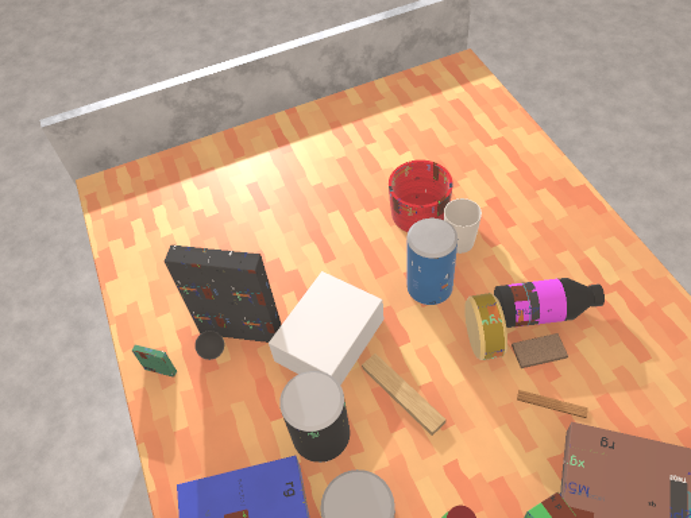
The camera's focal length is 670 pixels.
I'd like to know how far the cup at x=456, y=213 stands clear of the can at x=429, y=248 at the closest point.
3.6 cm
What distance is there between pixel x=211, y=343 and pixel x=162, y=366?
7.0 cm
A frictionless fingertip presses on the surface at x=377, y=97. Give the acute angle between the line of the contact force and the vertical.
0 deg
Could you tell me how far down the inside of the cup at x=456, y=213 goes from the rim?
6.4 cm
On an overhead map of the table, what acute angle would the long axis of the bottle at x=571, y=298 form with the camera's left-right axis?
6 deg
